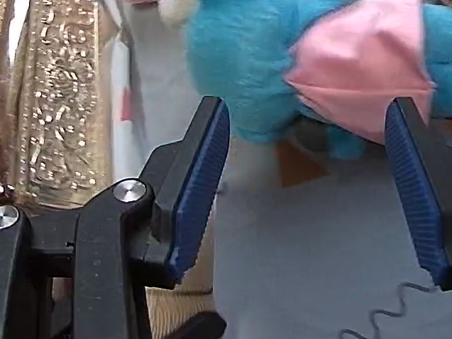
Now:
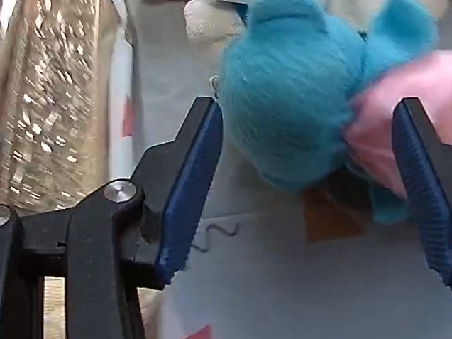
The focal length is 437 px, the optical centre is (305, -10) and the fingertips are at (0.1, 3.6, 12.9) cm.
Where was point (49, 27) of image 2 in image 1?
[53, 35]
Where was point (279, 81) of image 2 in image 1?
[223, 37]
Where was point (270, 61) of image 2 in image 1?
[215, 22]
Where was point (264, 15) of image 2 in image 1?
out of view
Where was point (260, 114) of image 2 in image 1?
[214, 66]
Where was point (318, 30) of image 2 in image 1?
out of view
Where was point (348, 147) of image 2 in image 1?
[293, 89]
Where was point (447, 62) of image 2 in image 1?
[368, 5]
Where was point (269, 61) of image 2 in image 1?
[214, 22]
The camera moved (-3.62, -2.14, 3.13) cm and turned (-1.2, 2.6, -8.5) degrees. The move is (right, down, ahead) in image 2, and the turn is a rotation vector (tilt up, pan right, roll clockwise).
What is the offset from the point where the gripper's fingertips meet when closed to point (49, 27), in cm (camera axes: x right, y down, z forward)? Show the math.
Match in image 1: (53, 35)
Lens distortion: too large to triangulate
Estimated depth ≈ 21.0 cm
Right of the camera ≈ -14.1 cm
Down from the camera ≈ 2.0 cm
Offset = (right, down, depth) - fingertips = (-14.1, 2.0, 21.0) - (0.1, 3.6, 12.9) = (-14.2, -1.6, 8.1) cm
Between the fingers? no
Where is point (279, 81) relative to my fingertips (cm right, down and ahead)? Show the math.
Match in image 1: (223, 37)
Lens distortion: small
Without the rotation = (223, 37) rotated by (1.2, -2.6, 8.5) degrees = (197, 14)
Disparity in x = 197 - 279 = -82 px
Pixels from centre = 197 - 305 = -108 px
Depth = (focal length * move right - pixels from centre * move ahead) / disparity = (437 * (-3.62) - (-108) * 3.13) / (-82) = (-1581.94 - (-338.04)) / (-82) = -1243.9 / (-82) = 15.2 cm
Right of the camera = (x - centre x) * depth / focal length = (279 - 305) * 15.2 / 437 = -0.9 cm
Down from the camera = (y - centre y) * depth / focal length = (81 - (-10)) * 15.2 / 437 = 3.2 cm
Offset = (right, down, depth) - fingertips = (-0.9, 3.2, 15.2) - (0.1, 3.6, 12.9) = (-1.0, -0.4, 2.3) cm
Between the fingers? no
